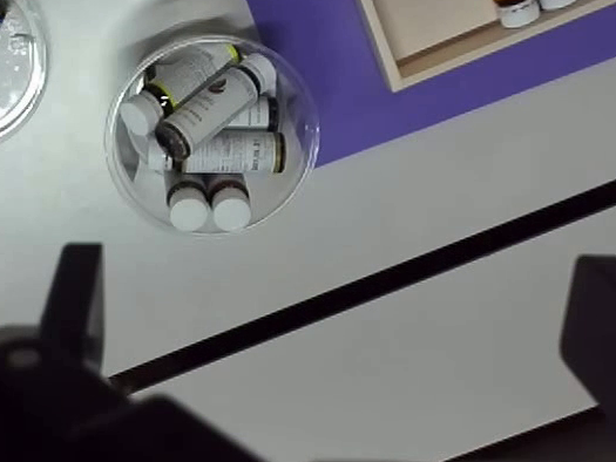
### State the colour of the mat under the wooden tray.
Purple

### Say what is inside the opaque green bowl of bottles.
Small bottles, but the bowl is clear, not green

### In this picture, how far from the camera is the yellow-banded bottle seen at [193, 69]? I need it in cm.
46.9 cm

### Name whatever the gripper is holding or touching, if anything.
Nothing

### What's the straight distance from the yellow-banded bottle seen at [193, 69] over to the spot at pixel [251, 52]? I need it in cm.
4.1 cm

